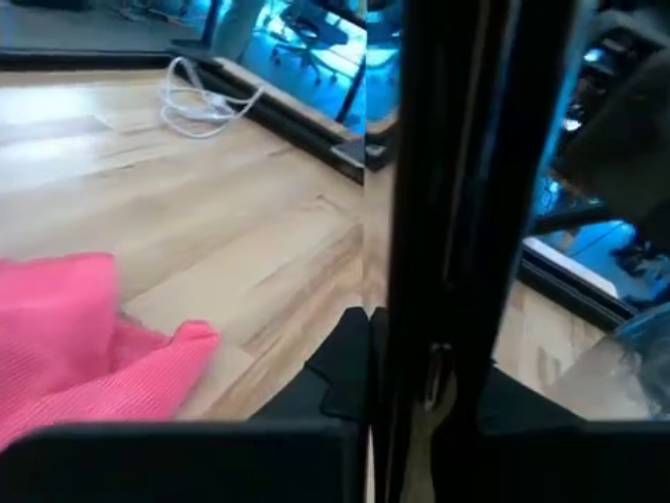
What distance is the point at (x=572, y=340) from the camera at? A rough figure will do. 480 mm
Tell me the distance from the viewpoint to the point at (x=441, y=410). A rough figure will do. 68 mm
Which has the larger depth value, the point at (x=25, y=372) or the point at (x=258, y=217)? the point at (x=258, y=217)
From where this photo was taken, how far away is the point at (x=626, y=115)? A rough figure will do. 168 mm
